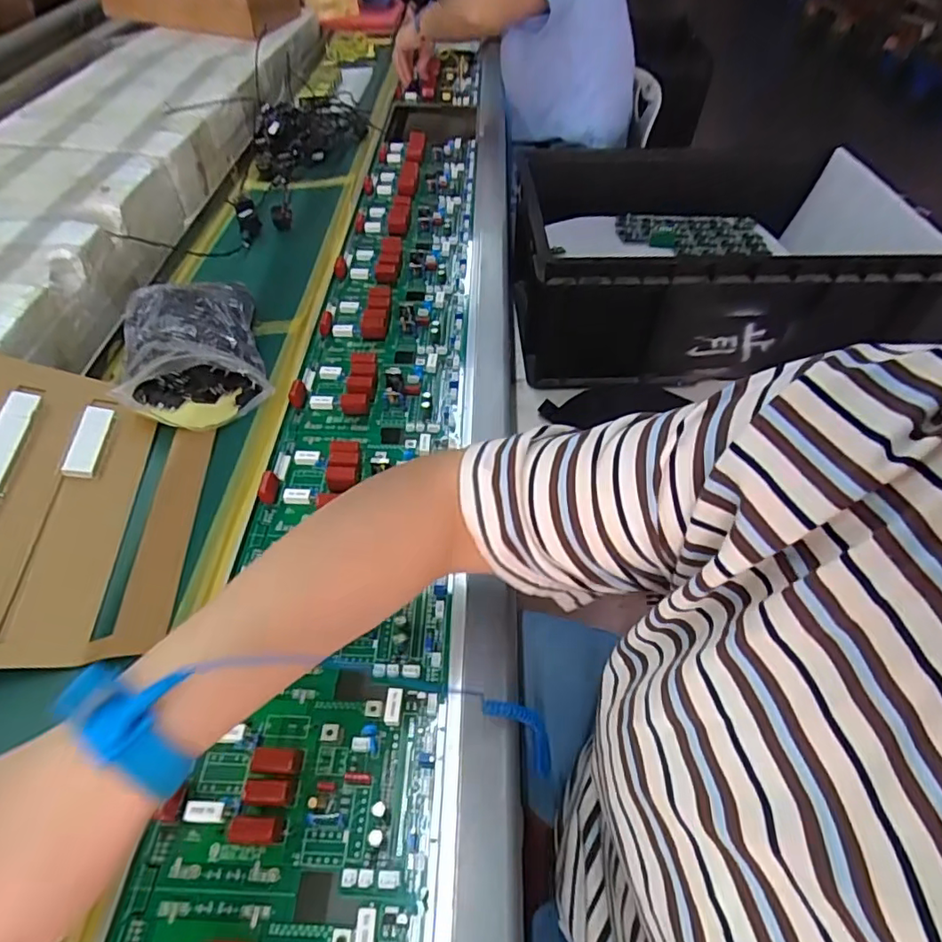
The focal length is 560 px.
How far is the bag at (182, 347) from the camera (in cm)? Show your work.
Opposite edges: (113, 391), (269, 391)
Physical size ≈ 15.9 cm
Apparent size = 269 − 113 = 156 px
Depth = focal length × physical size ÷ apparent size = 560 × 15.9 ÷ 156 = 57.1 cm
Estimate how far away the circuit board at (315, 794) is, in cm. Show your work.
Opposite edges: (156, 886), (443, 687)
Physical size ≈ 22.1 cm
Apparent size = √((443 − 156)² + (886 − 687)²) = 349 px
Depth = focal length × physical size ÷ apparent size = 560 × 22.1 ÷ 349 = 35.5 cm
